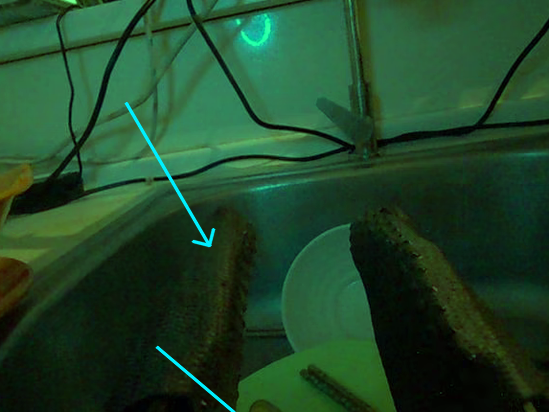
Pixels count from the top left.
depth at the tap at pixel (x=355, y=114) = 44.4 centimeters
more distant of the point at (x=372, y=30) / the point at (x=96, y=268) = The point at (x=372, y=30)
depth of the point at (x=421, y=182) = 44.2 centimeters
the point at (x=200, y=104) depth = 52.9 centimeters
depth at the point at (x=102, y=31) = 48.6 centimeters
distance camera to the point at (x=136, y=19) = 43.6 centimeters
